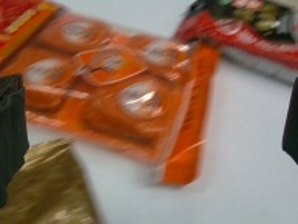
depth at the gold packet seen at (45, 223): 7.2 inches.
farther of the spot at pixel (45, 20) and the spot at pixel (244, 223): The spot at pixel (45, 20).
camera range to the spot at pixel (169, 138): 9.6 inches.
the spot at pixel (105, 200) vs the spot at pixel (287, 167) nearer: The spot at pixel (105, 200).
camera depth of the spot at pixel (180, 80): 11.4 inches.
the spot at pixel (196, 76) depth from viewpoint: 11.7 inches.
